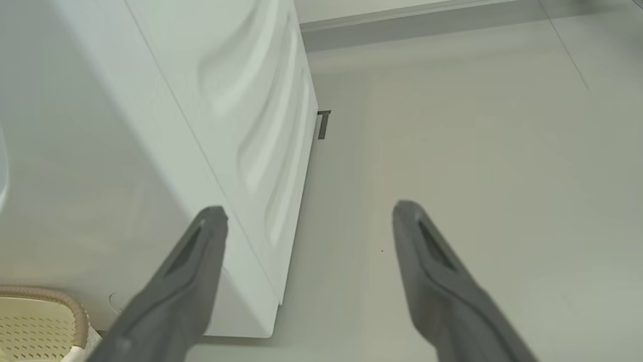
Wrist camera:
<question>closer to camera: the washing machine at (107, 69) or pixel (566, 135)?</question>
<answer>The washing machine at (107, 69)</answer>
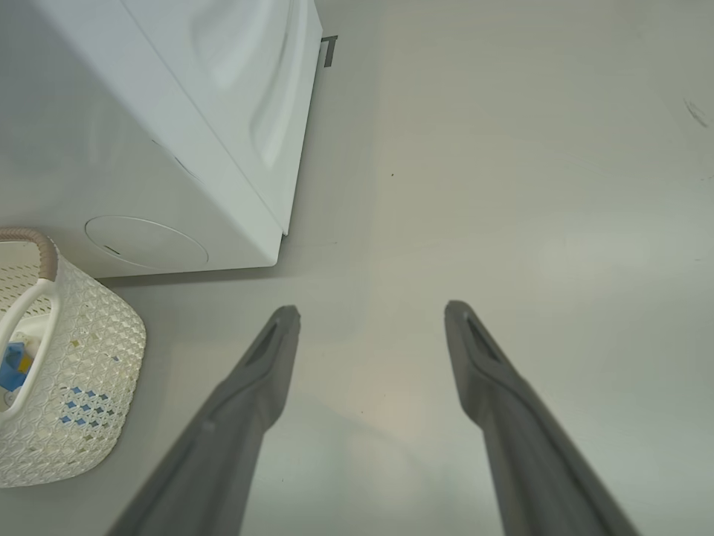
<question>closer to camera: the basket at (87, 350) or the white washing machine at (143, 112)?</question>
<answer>The white washing machine</answer>
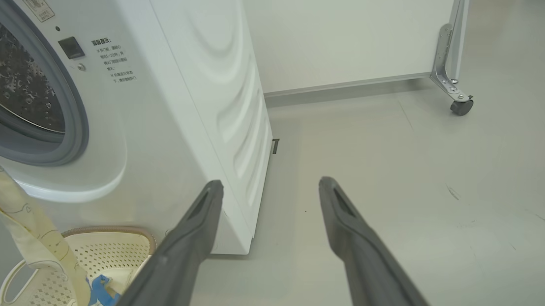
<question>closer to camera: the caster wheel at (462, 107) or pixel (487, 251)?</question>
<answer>Pixel (487, 251)</answer>
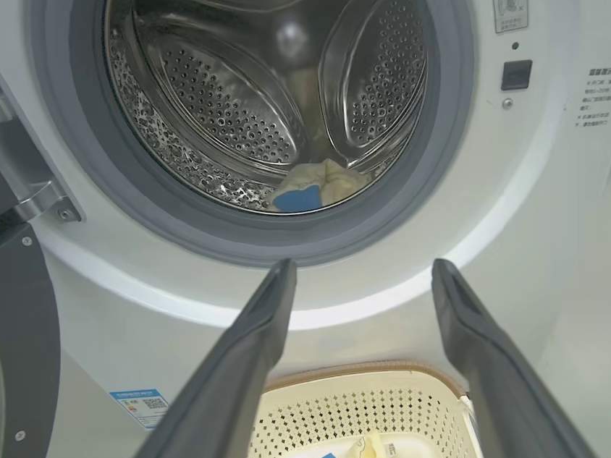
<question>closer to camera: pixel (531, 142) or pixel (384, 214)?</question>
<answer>Pixel (531, 142)</answer>
